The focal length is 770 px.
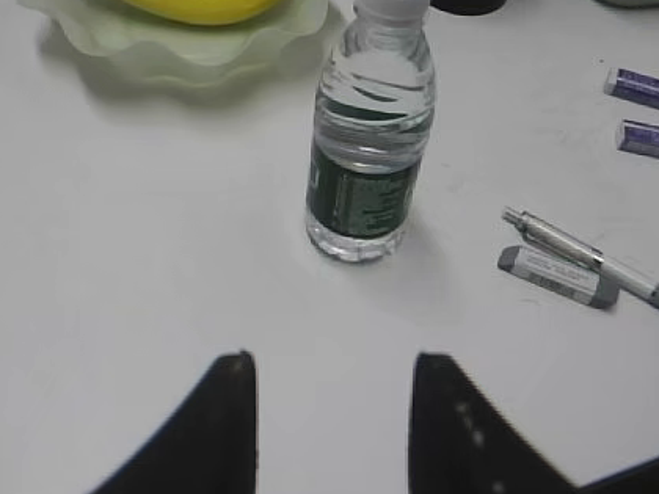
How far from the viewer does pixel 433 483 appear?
102mm

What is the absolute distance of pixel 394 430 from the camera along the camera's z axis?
0.376 metres

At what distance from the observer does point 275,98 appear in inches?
20.19

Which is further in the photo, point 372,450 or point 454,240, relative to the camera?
point 454,240

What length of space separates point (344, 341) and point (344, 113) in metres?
0.121

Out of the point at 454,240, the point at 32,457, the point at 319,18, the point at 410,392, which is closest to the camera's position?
the point at 32,457

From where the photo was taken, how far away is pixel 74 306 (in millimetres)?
401

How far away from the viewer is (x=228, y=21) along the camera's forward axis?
0.535 m

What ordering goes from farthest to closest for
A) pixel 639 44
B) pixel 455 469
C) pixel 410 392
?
pixel 639 44 → pixel 410 392 → pixel 455 469

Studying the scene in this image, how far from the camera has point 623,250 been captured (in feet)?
1.500

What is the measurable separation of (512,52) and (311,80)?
15.4 cm

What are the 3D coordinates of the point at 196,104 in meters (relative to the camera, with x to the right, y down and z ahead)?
(-0.087, -0.094, 0.502)

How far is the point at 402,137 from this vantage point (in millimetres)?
358

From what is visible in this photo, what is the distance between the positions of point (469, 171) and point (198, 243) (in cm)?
17.6

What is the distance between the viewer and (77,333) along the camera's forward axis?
0.392 meters

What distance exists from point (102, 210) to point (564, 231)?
27.1cm

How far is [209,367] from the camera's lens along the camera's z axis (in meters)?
0.387

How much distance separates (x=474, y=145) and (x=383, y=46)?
186 mm

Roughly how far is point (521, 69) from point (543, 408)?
0.871ft

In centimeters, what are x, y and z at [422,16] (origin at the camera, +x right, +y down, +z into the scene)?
(4.0, -9.8, 32.4)

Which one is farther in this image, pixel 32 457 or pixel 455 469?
pixel 32 457

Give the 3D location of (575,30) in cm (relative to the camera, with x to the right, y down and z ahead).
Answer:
(18.7, -16.6, 58.6)

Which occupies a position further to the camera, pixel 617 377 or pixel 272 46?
pixel 272 46
